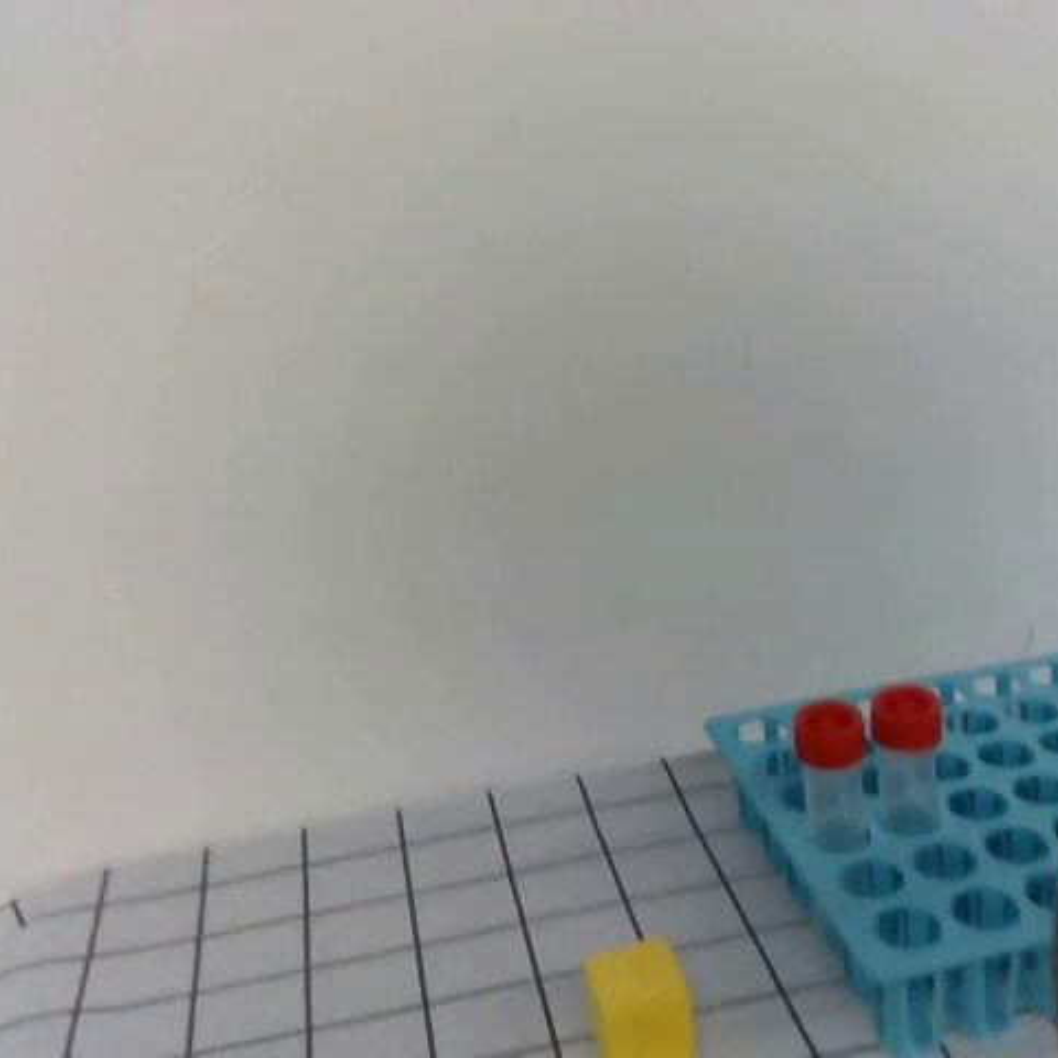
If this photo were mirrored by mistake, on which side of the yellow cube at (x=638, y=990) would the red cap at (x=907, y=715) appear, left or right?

left

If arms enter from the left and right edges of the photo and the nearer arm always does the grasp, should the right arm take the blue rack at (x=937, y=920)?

yes

